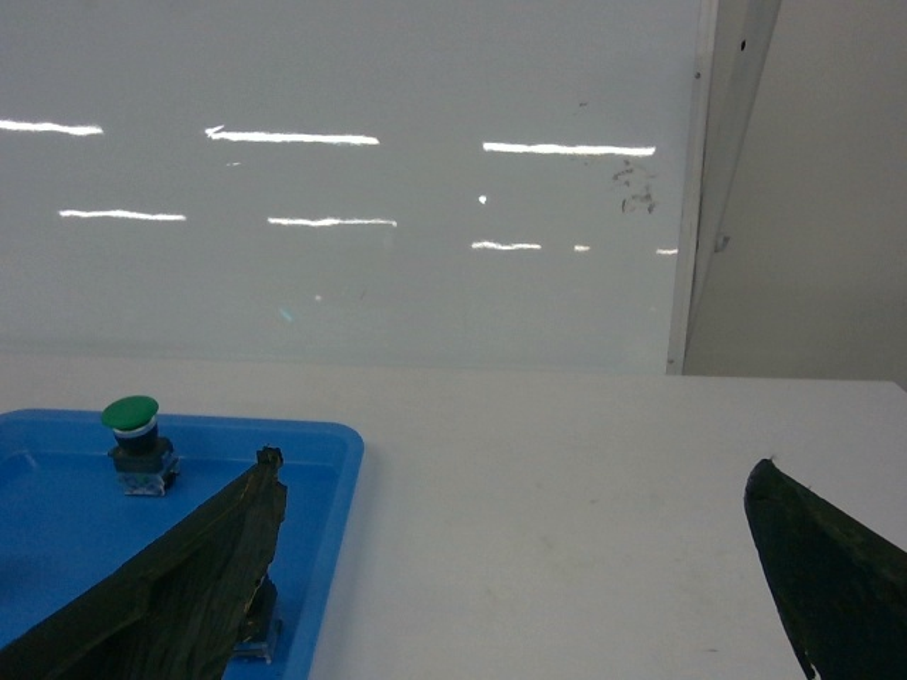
fingertips—the green button distance (centimetres)?
=> I'd put it at 40.9 cm.
